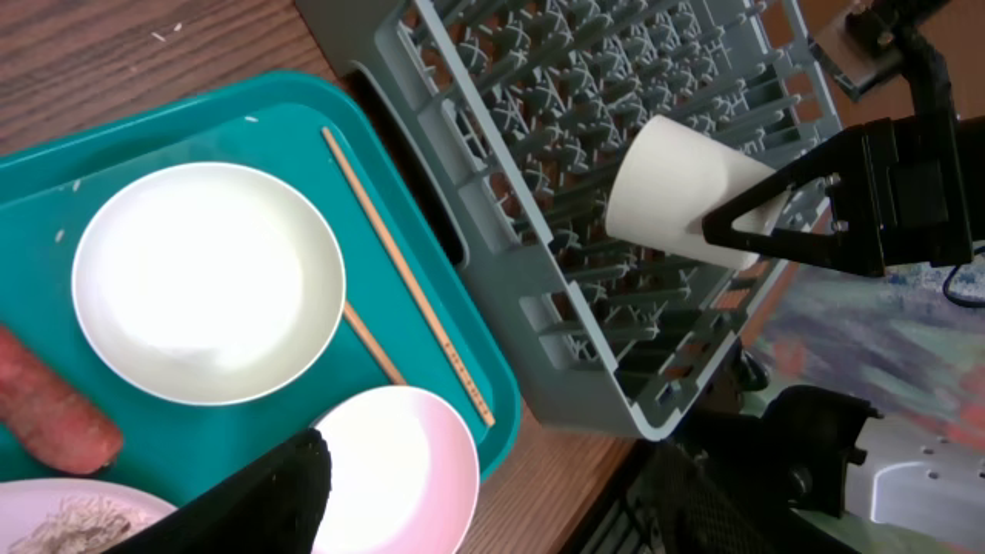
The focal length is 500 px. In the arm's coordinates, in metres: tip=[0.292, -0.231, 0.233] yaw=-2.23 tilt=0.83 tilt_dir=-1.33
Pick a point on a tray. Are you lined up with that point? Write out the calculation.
Tray: pixel (251, 123)
Where the gripper would land if it went straight down: (275, 392)
Error right in the picture ≈ -0.017 m
Error up in the picture ≈ 0.159 m
Picture right, in the arm's axes = (cos(yaw), sin(yaw)) = (cos(-2.23), sin(-2.23)) = (-0.612, -0.790)
Picture up, in the arm's axes = (-sin(yaw), cos(yaw)) = (0.790, -0.612)
Move = error right × picture right + error up × picture up = -0.017 × (-0.612, -0.790) + 0.159 × (0.790, -0.612) = (0.136, -0.084) m
New position = tip + move = (0.292, -0.231) + (0.136, -0.084) = (0.428, -0.315) m
Length of the move = √(0.136² + (-0.084)²) = 0.160 m
Lined up (within 0.02 m)? 0.160 ≥ 0.02, so no
